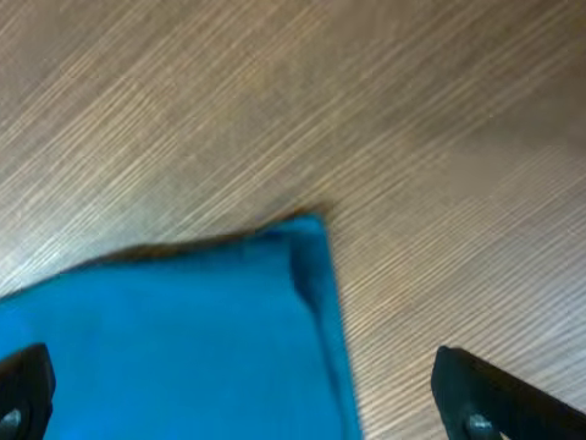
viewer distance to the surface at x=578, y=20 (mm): 193
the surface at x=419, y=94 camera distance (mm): 204
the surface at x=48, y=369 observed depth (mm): 87
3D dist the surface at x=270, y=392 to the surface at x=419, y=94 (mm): 181
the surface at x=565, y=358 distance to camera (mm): 209
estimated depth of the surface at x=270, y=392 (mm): 230
